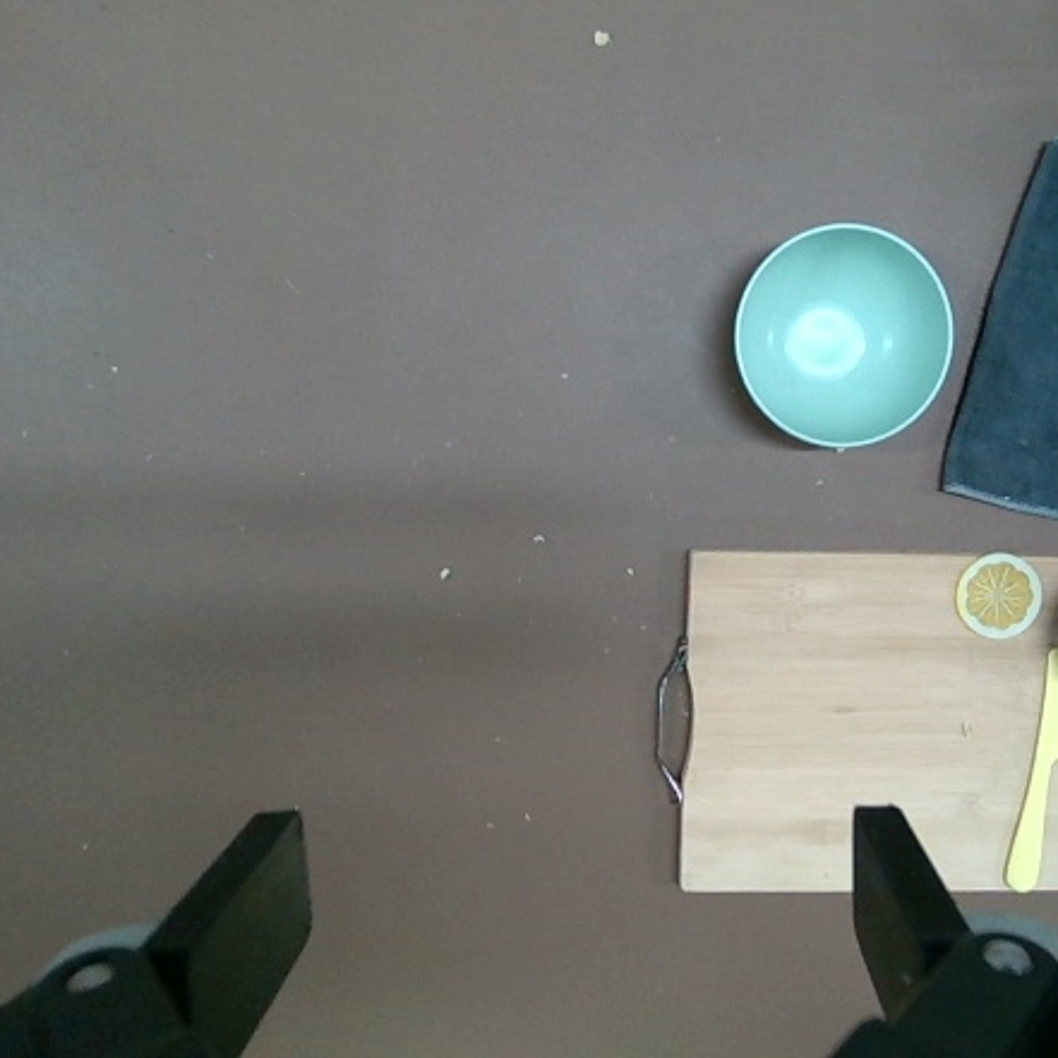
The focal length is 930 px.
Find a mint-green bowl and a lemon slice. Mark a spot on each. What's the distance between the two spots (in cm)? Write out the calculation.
Mint-green bowl: at (843, 327), depth ≈ 59.9 cm
Lemon slice: at (999, 588), depth ≈ 61.9 cm
Offset across the image ≈ 20.3 cm
Depth offset = 61.9 − 59.9 = 2.0 cm
Straight-line distance = √(offset across the image² + depth offset²) = √(20.3² + 2.0²) = 20.4 cm
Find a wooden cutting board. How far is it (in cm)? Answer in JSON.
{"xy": [848, 692], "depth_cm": 62.3}
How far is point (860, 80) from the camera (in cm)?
59.3
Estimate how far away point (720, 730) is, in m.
0.623
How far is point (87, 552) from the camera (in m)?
0.601
